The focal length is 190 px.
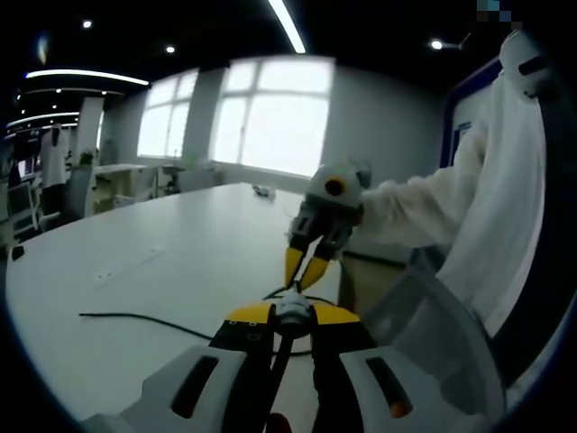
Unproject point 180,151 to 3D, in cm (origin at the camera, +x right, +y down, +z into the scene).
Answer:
(-188.4, -115.0, 271.9)

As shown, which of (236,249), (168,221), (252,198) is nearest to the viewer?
(236,249)

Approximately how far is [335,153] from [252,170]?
1136mm

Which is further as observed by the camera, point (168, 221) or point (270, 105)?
point (270, 105)

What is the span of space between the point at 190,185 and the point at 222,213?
0.67 metres

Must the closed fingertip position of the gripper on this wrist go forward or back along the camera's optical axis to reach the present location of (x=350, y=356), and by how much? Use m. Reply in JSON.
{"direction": "back", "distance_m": 0.057}

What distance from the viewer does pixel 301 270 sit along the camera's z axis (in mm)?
618

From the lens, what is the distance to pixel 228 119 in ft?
8.06

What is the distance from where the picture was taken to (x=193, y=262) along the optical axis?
532 millimetres

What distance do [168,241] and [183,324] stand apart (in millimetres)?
403

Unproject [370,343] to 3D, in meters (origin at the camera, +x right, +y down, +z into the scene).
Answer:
(0.035, 0.055, 0.066)

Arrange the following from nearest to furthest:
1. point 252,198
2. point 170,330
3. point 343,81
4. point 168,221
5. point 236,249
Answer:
point 170,330 → point 236,249 → point 168,221 → point 252,198 → point 343,81

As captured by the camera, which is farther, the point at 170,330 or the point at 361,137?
the point at 361,137

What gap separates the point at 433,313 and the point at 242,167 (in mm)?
2685

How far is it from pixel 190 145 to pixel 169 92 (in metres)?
1.42

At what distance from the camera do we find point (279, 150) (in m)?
2.40

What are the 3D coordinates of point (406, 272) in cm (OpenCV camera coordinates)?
(19.5, 9.2, 27.2)

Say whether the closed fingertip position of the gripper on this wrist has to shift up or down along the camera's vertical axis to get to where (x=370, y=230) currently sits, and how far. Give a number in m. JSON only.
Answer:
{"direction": "up", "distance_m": 0.036}

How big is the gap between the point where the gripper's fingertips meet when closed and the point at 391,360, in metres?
0.07

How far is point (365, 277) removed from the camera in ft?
6.67

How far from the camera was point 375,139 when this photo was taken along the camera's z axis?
2.01 m

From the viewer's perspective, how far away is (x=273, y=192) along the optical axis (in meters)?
1.70

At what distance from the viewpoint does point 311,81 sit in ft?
6.66

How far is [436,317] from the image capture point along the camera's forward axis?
0.615ft

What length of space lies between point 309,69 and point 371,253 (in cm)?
262.8

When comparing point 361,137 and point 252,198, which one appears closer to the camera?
point 252,198

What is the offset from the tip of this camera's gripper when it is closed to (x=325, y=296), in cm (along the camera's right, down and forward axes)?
(9.2, 16.1, 38.5)
